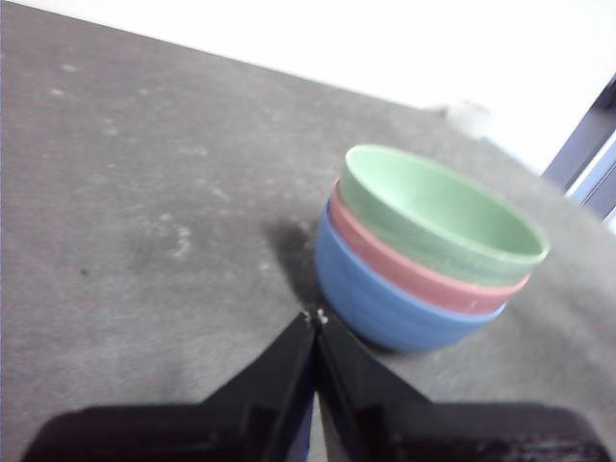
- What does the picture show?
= A green, a pink and a blue bowl are nested together on a dark grey surface, with a black gripper in the foreground.
- The point at (231, 93) is how far from the camera, in mm?
= 628
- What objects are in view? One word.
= Bowls
- Tell me how far into the scene the red bowl at pixel (413, 273) sits, measured from the camera. (in mm)
= 250
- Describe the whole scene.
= A stack of three nested bowls, green inside pink inside blue, sits on the right side of a worn, speckled dark grey surface. Black gripper fingers reach in from the bottom edge, and they are not holding the bowls. The background is bright white, with a small blurry white object near the far edge of the surface.
